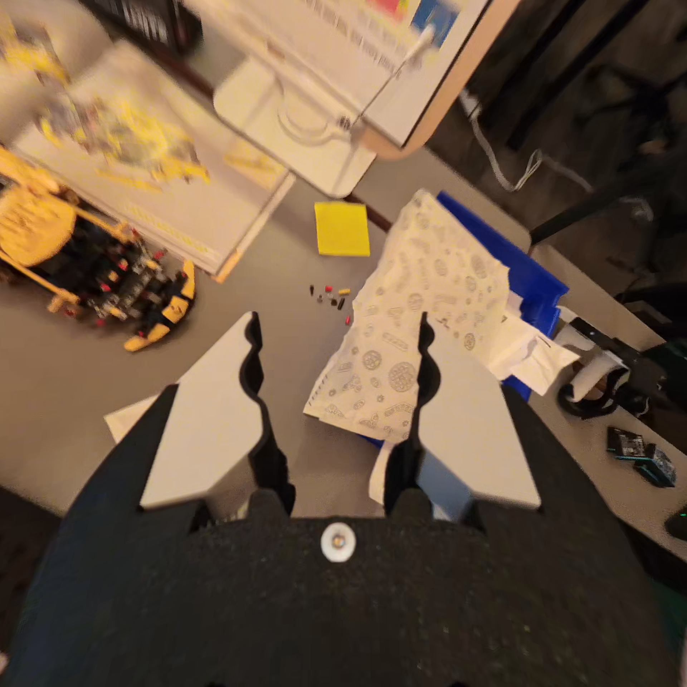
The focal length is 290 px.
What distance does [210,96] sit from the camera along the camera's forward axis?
0.403 meters

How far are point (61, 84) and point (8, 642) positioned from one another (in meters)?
0.568

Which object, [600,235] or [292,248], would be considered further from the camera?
[600,235]

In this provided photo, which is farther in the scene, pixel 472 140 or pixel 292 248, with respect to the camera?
pixel 472 140

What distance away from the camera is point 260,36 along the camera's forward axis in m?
0.275

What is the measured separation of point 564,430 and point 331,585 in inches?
21.89

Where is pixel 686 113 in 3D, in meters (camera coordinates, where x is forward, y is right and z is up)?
(1.735, 2.062, 1.386)

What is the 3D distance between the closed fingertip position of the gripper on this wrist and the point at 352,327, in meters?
0.139

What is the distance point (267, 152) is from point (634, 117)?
2562 mm

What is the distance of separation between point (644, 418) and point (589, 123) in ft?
6.662

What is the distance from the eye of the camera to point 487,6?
0.708ft

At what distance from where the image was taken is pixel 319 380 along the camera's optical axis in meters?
0.318

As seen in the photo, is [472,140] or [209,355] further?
[472,140]

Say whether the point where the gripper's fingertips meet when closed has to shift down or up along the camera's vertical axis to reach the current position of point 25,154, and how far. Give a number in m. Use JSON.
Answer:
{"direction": "up", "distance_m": 0.190}

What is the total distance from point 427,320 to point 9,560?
420 mm

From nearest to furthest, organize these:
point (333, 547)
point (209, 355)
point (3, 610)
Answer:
1. point (333, 547)
2. point (209, 355)
3. point (3, 610)

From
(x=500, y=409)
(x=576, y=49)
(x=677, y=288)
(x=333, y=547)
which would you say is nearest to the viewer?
(x=333, y=547)

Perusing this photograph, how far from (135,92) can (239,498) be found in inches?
19.79

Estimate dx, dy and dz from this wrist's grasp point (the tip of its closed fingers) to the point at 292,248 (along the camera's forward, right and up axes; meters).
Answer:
(0.246, -0.070, 0.117)

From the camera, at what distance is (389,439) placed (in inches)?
12.43

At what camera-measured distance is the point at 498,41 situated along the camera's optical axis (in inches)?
61.22

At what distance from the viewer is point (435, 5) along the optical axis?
225mm

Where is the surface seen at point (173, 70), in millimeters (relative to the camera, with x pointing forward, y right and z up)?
(394, -232, 373)

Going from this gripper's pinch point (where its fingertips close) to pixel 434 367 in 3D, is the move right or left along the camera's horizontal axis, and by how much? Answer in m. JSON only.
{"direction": "right", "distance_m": 0.031}

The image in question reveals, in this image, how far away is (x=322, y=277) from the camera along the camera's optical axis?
1.320 ft

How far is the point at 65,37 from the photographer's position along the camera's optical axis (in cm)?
33.0

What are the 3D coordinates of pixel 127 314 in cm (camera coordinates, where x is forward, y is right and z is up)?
(31.3, -23.4, 3.1)
